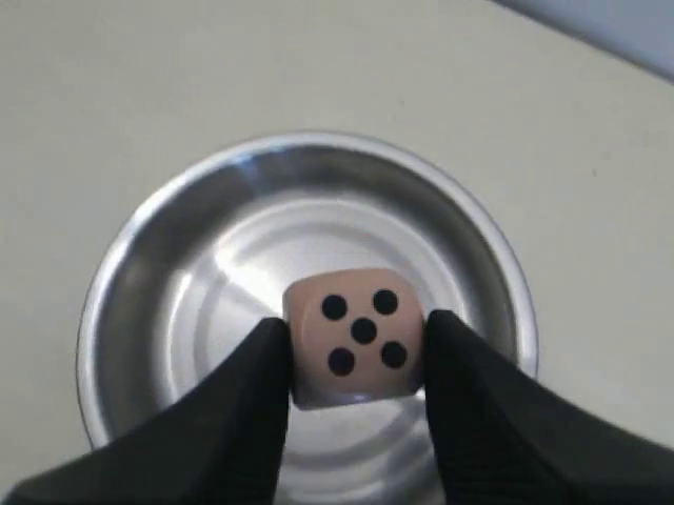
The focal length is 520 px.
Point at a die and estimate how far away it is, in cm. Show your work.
Location: (354, 320)
Edge pixels: (349, 270), (362, 402)
Apparent size = √((362 - 349)² + (402 - 270)²) = 133 px
Actual size ≈ 2.9 cm
Depth = focal length · actual size / apparent size = 520 · 2.9 / 133 = 11.3 cm
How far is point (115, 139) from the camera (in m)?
0.281
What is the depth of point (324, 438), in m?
0.231
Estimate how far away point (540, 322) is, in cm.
23.6
